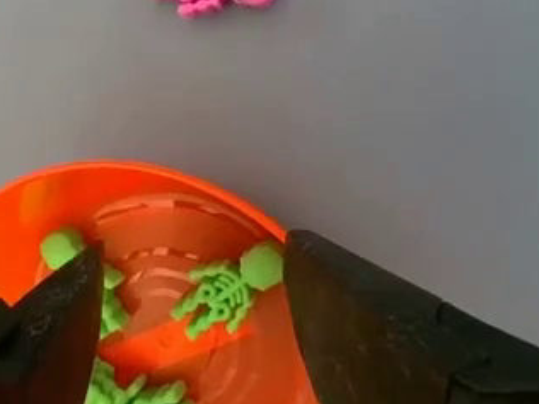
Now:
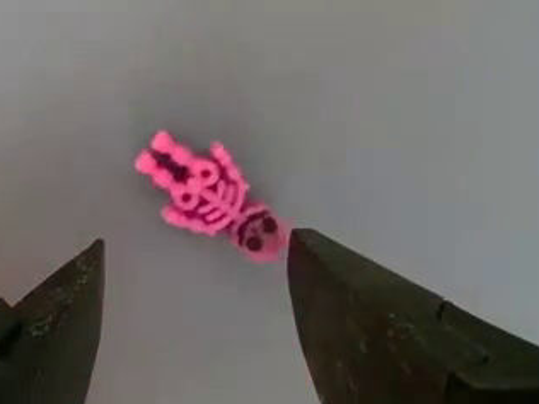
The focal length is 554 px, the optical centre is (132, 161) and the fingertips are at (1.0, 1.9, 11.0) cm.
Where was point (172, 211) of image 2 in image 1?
[181, 5]
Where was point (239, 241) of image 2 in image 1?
out of view
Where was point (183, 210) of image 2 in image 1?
[188, 0]
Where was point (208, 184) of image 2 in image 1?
out of view
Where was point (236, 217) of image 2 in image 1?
out of view
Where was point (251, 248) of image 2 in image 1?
out of view
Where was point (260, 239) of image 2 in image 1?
out of view
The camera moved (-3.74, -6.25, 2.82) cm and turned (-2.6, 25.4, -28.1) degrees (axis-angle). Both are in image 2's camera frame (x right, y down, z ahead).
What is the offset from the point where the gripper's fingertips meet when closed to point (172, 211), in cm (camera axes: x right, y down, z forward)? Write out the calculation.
Same point in image 1: (181, 5)
Lens distortion: small
With the camera's turn undone = (181, 5) rotated by (2.6, -25.4, 28.1) degrees = (16, -45)
Parallax in y = -45 - 211 = -256 px
Pixels from centre = -45 - 161 = -206 px
Depth = (focal length · move down - pixels from centre · move ahead) / parallax = (554 · (-6.25) - (-206) · 2.82) / (-256) = (-3462.5 - (-580.92)) / (-256) = -2881.58 / (-256) = 11.3 cm
Right of the camera = (x - centre x) · depth / focal length = (172 - 132) · 11.3 / 554 = 0.8 cm
Down from the camera = (y - centre y) · depth / focal length = (211 - 161) · 11.3 / 554 = 1.0 cm
Offset = (right, down, depth) - fingertips = (0.8, 1.0, 11.3) - (1.0, 1.9, 11.0) = (-0.2, -0.9, 0.3) cm
Between the fingers? maybe
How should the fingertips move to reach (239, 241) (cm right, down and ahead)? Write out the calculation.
Same point in image 1: out of view, so can't triangulate
Estimated depth ≈ 11.3 cm
Right of the camera = (x - centre x) · depth / focal length = (239 - 132) · 11.3 / 554 = 2.2 cm
Down from the camera = (y - centre y) · depth / focal length = (241 - 161) · 11.3 / 554 = 1.6 cm
Offset = (right, down, depth) - fingertips = (2.2, 1.6, 11.3) - (1.0, 1.9, 11.0) = (1.2, -0.3, 0.3) cm
Between the fingers? yes
